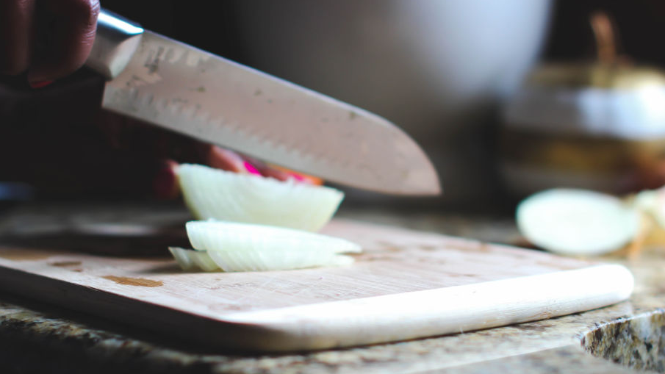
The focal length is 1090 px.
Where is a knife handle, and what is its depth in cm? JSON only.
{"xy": [114, 43], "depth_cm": 55.4}
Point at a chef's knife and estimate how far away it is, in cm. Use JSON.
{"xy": [253, 112], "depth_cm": 58.8}
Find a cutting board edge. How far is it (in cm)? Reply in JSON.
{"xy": [447, 314], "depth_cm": 46.8}
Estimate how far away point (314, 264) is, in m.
0.53
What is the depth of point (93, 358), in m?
0.45
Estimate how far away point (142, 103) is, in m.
0.58
